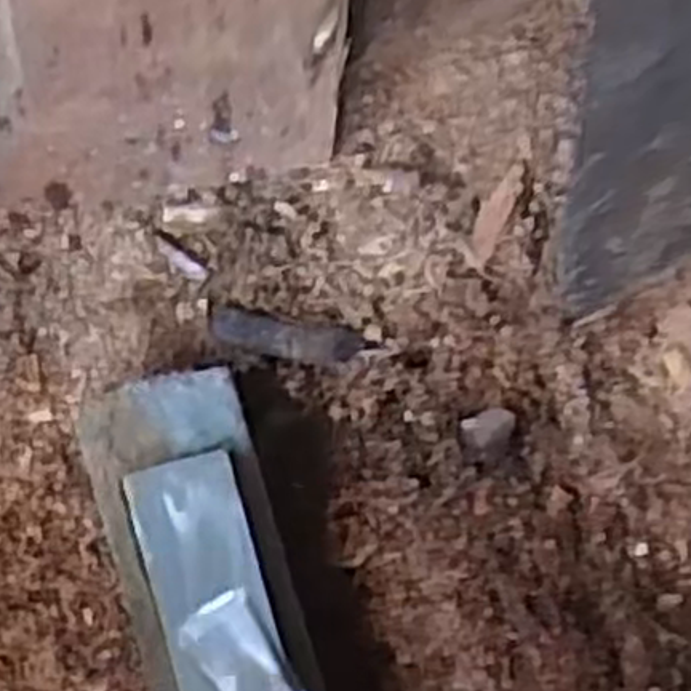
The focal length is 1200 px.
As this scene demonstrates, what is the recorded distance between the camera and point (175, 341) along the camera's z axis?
0.589 meters

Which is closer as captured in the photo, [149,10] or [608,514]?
[149,10]

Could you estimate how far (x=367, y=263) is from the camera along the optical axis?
60.3 cm

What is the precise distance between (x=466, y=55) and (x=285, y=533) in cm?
25.6

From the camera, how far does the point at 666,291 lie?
61.3cm

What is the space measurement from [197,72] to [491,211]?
0.534 feet

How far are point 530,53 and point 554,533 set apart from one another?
23.8 centimetres

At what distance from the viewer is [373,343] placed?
0.591 meters

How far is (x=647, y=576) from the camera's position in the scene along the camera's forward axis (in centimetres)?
58.1

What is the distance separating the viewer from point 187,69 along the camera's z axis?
0.543 m

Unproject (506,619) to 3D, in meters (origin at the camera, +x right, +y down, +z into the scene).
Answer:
(0.076, 0.130, 0.573)

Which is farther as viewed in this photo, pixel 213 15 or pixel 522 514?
pixel 522 514

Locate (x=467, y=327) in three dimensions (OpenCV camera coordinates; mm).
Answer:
(58, -8, 600)

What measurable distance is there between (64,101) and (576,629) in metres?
0.337

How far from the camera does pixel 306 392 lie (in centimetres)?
58.6

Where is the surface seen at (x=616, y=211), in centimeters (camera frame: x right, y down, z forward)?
(11.6, -5.6, 55.5)

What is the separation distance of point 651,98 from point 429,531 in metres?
0.214

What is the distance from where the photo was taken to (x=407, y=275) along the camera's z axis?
23.71 inches

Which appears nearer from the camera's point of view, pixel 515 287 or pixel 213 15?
pixel 213 15

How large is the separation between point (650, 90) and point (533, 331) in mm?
139

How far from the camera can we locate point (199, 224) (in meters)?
0.596
